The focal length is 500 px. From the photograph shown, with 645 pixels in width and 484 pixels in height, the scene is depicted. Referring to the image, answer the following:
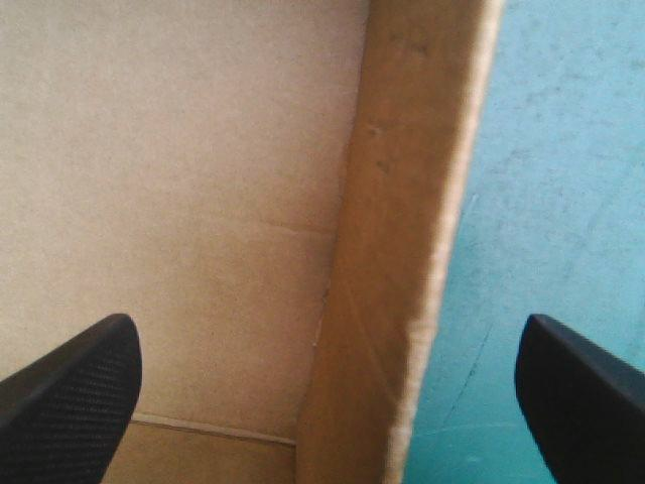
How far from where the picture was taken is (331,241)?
17.9cm

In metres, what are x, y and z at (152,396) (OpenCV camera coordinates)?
(-0.064, 0.067, 0.190)

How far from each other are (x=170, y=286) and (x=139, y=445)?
0.058 metres

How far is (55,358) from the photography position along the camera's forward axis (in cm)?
9.5

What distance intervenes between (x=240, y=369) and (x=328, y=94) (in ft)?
0.347

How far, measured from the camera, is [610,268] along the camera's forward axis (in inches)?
7.00

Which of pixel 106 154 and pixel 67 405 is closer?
pixel 67 405

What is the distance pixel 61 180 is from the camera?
0.177m

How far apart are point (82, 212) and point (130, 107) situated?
4.1 cm

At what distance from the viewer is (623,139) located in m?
0.170

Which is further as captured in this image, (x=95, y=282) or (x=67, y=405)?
(x=95, y=282)

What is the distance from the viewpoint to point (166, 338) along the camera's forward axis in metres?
0.186

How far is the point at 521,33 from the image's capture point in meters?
0.166

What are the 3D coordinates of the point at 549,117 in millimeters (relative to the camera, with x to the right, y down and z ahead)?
(77, -34, 170)

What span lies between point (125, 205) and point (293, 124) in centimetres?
6.6

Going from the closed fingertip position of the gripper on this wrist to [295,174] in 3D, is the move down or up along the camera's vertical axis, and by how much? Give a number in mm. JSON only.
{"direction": "up", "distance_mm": 48}

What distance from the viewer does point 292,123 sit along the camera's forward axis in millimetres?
172

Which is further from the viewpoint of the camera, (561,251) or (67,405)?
(561,251)

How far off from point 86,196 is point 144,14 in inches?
2.59

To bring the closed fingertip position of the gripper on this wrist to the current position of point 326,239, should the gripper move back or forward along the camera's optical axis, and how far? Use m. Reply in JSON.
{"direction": "forward", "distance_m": 0.056}

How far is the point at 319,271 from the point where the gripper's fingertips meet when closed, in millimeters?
60

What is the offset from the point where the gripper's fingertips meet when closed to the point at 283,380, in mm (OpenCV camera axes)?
(-16, 29, 65)

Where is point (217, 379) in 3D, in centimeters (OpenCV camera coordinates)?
(-3.9, 6.1, 18.8)

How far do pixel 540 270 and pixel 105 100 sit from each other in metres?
0.164

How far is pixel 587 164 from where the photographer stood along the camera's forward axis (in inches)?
6.77
